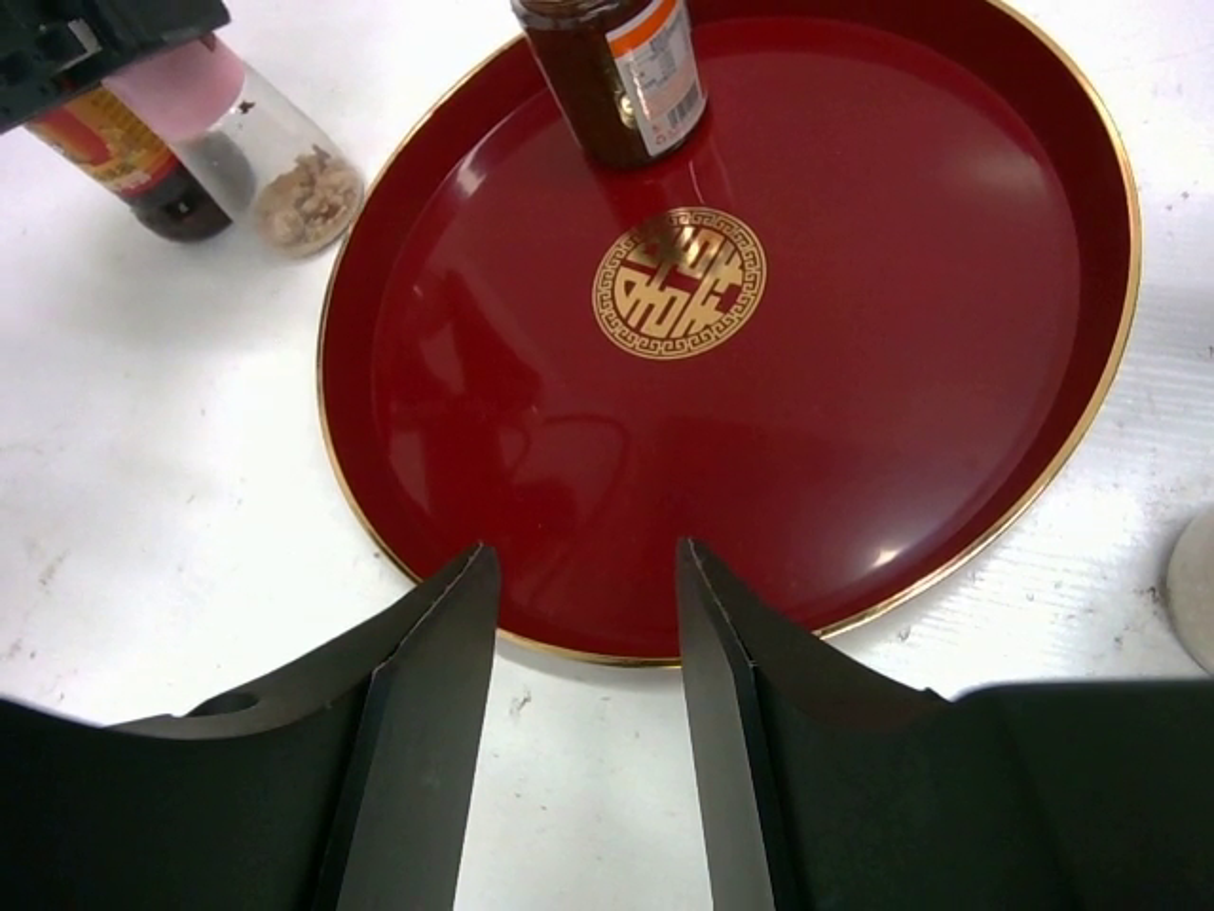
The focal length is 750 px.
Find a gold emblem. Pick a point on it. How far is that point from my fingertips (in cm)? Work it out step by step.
Where the fingertips would meet: pixel (585, 559), depth ~ 14.9 cm
Gold emblem: pixel (680, 283), depth ~ 29.5 cm
Ahead = object depth - fingertip depth = 29.5 - 14.9 = 14.6 cm
Right of the fingertips ~ 3.2 cm
Down from the fingertips ~ -9.0 cm
Straight-line distance = sqrt(ahead**2 + right**2 + down**2) = sqrt(14.6**2 + 3.2**2 + (-9.0)**2) = 17.4 cm
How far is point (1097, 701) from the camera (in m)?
0.033
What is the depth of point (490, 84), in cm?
34.9
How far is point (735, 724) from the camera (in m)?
0.071
